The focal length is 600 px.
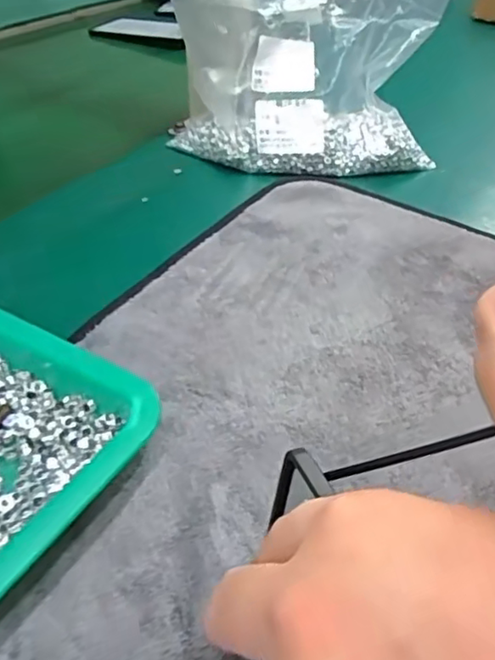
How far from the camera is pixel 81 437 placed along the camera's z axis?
26.8 cm

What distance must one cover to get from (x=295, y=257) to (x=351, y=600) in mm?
260

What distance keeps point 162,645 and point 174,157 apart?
336 mm

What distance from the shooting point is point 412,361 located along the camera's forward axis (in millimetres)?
308

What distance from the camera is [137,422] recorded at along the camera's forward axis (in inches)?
10.01

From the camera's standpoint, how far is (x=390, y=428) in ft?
0.92

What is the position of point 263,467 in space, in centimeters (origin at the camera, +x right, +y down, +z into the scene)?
(0.9, 5.5, 26.8)

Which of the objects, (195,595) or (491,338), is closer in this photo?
(491,338)

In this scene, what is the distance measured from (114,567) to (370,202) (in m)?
0.28

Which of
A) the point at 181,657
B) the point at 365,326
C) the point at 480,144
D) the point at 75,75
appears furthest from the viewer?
the point at 480,144

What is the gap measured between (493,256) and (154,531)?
25.5 cm

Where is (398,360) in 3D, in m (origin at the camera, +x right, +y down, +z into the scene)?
(0.079, 0.015, 0.309)

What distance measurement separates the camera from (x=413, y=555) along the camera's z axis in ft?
0.43

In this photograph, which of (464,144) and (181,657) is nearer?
(181,657)

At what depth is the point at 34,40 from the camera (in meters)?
0.68

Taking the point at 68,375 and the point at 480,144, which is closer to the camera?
the point at 68,375

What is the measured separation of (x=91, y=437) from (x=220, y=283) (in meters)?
0.12

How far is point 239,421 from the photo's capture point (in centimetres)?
28.2

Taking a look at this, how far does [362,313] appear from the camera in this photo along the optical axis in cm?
33.5

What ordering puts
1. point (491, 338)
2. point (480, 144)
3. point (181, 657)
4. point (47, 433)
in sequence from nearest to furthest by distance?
point (491, 338)
point (181, 657)
point (47, 433)
point (480, 144)

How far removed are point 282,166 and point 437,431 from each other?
0.24m

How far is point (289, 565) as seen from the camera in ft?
0.49

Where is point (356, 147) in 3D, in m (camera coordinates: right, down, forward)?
(0.084, -0.142, 0.441)
